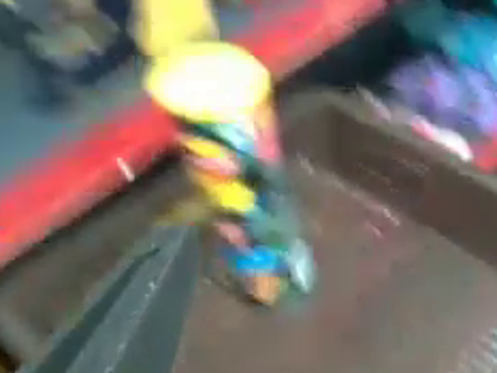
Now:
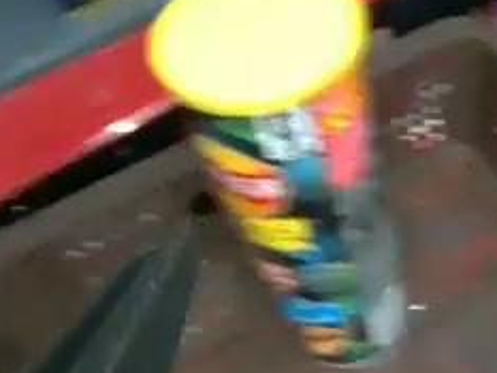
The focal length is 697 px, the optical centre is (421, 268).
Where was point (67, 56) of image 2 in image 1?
[67, 140]
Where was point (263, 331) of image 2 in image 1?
[220, 315]
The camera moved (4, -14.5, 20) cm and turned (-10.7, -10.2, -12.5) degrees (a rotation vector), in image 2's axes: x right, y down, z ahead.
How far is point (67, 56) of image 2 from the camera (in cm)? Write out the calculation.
Match in image 1: (67, 140)
Lens distortion: small
Corrected for the turn = (67, 140) rotated by (10.7, 10.2, 12.5) degrees = (243, -48)
Disparity in x = 243 - 67 = 176 px
Pixels from centre = 243 - 421 = -178 px
Depth = (focal length * move right - pixels from centre * move ahead) / disparity = (697 * 4 - (-178) * 20) / 176 = (2788 - (-3560)) / 176 = 6348 / 176 = 36.1 cm
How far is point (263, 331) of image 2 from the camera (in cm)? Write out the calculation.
Match in image 1: (220, 315)
Lens distortion: small
Corrected for the turn = (220, 315) rotated by (10.7, 10.2, 12.5) degrees = (356, 155)
Disparity in y = 155 - 331 = -176 px
Pixels from centre = 155 - 268 = -113 px
Depth = (focal length * move down - pixels from centre * move ahead) / disparity = (697 * (-14.5) - (-113) * 20) / (-176) = (-10106.5 - (-2260)) / (-176) = -7846.5 / (-176) = 44.6 cm
